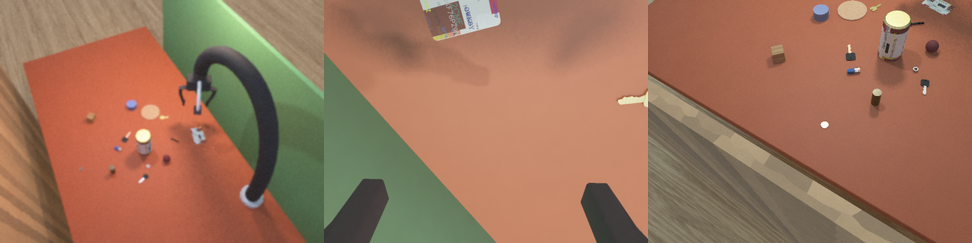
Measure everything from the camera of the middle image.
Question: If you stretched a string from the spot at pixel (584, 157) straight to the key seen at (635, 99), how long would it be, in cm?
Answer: 7.6

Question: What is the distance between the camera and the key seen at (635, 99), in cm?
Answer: 21.2

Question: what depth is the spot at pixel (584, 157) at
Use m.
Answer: 0.252

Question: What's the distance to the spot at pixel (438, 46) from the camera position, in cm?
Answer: 18.9

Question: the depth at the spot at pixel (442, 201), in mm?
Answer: 492

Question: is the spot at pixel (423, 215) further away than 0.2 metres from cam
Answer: yes

